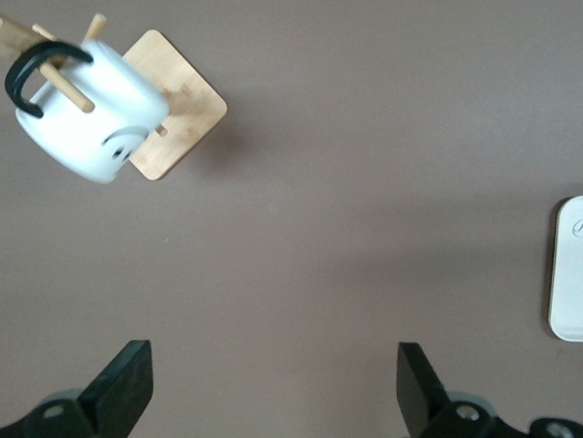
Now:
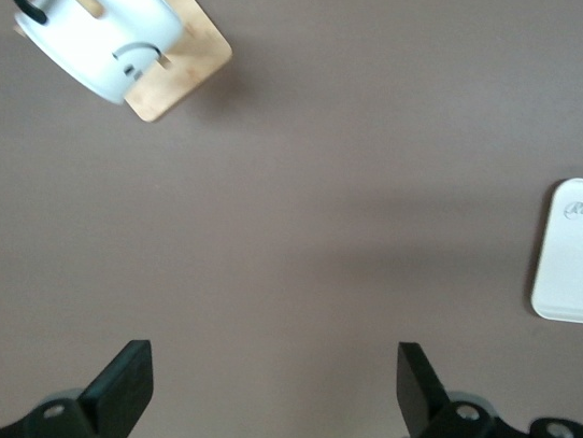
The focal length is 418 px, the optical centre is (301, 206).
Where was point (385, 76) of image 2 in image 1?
[377, 115]
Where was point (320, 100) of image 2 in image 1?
[315, 144]
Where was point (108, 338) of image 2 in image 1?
hidden
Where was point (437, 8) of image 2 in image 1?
[420, 45]
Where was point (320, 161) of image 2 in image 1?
[321, 203]
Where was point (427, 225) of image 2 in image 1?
[434, 255]
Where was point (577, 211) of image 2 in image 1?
out of view
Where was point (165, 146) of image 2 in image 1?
[171, 202]
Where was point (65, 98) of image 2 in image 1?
hidden
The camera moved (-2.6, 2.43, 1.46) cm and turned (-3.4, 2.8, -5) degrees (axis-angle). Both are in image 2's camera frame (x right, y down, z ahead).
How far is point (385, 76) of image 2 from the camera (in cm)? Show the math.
In image 1: (377, 115)
Lens distortion: small
Corrected for the turn = (377, 115) rotated by (3.4, -2.8, 5) degrees = (366, 96)
Parallax in y = 96 − 76 = 20 px
Pixels from centre = 96 − 206 = -110 px
Depth = (focal length × move down − pixels from centre × move ahead) / parallax = (418 × 2.43 − (-110) × 1.46) / 20 = (1015.74 − (-160.6)) / 20 = 1176.34 / 20 = 58.8 cm
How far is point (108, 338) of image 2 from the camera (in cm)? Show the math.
In image 1: hidden, so can't triangulate
Estimated depth ≈ 63.3 cm
